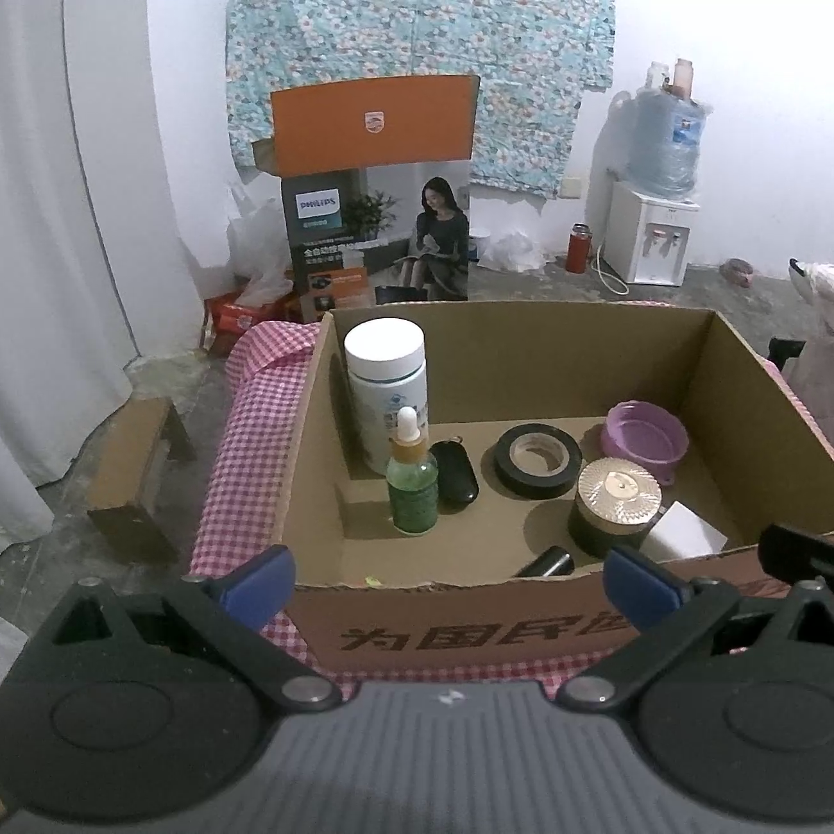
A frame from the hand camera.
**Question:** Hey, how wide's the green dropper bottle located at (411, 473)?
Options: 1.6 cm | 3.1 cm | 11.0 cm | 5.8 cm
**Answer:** 3.1 cm

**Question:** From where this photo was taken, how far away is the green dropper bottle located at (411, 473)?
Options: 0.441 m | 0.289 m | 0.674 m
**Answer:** 0.289 m

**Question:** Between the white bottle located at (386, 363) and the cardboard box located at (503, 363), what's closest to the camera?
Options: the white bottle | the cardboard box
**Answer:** the white bottle

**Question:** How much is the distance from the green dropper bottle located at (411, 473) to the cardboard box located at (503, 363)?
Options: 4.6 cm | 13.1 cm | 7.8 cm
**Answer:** 13.1 cm

